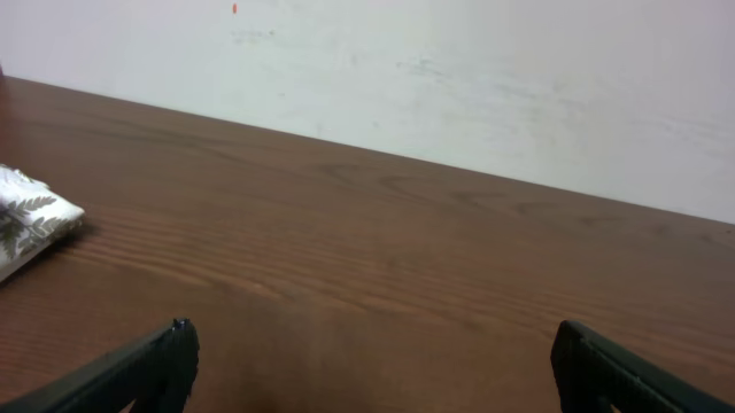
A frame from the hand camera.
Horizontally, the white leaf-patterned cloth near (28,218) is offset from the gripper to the left.
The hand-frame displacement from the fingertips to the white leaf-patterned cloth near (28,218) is 25.0 cm to the left, 5.4 cm down and 16.7 cm forward.
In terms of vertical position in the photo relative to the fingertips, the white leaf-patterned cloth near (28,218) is further up.
